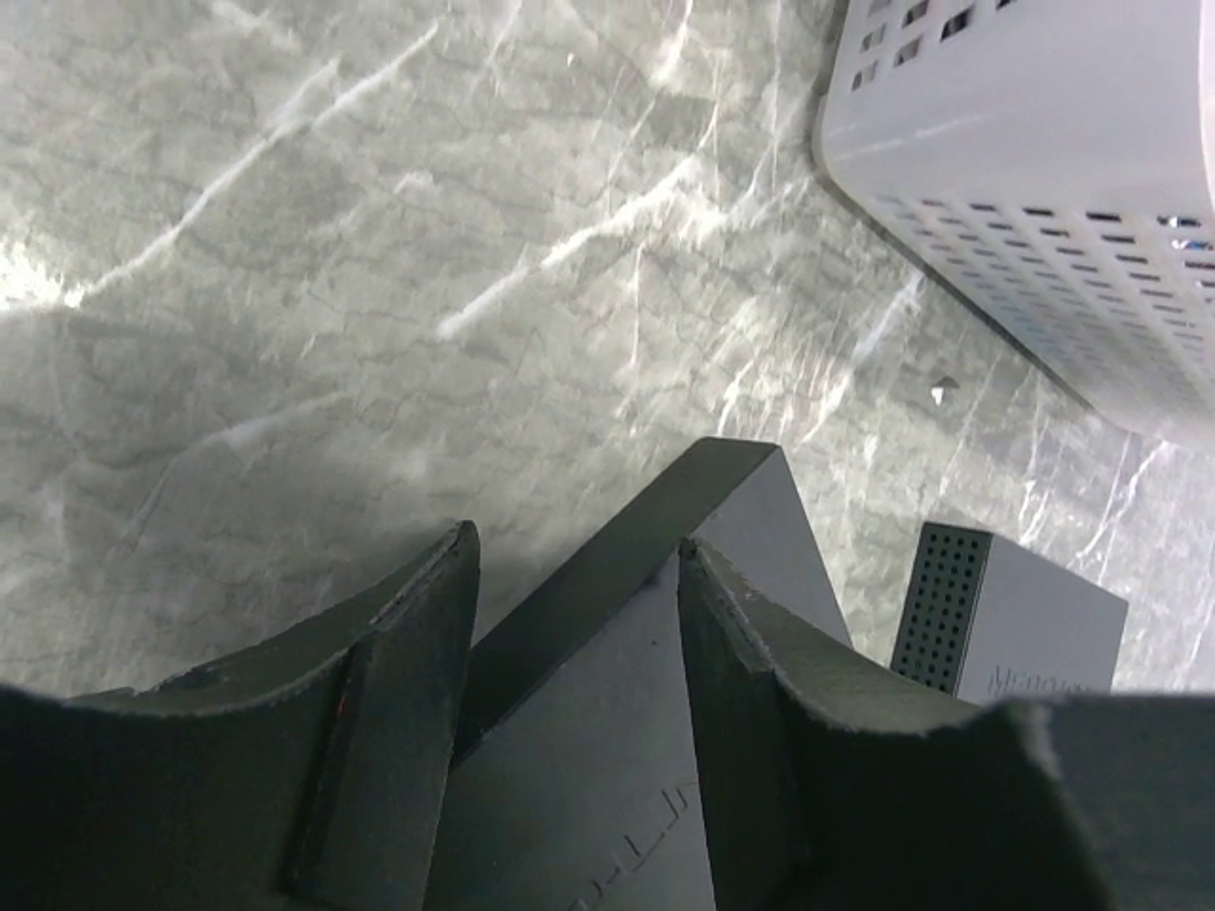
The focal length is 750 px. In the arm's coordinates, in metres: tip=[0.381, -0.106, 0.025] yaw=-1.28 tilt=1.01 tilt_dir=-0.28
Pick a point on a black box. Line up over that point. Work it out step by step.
Black box: at (997, 625)
Where the gripper would land: (525, 535)
Offset right in the image ~ 0.179 m
Offset up in the image ~ -0.048 m
Image right, in the arm's axes = (cos(yaw), sin(yaw)) = (cos(-1.28), sin(-1.28)) = (0.287, -0.958)
Image up, in the arm's axes = (-sin(yaw), cos(yaw)) = (0.958, 0.287)
Move = offset right * image right + offset up * image up = 0.179 * (0.287, -0.958) + (-0.048) * (0.958, 0.287) = (0.005, -0.185) m
New position = tip + move = (0.381, -0.106) + (0.005, -0.185) = (0.386, -0.291) m
Length of the move = sqrt(0.005**2 + (-0.185)**2) = 0.185 m
Lined up before moving (within 0.02 m)? 0.185 >= 0.02, so no
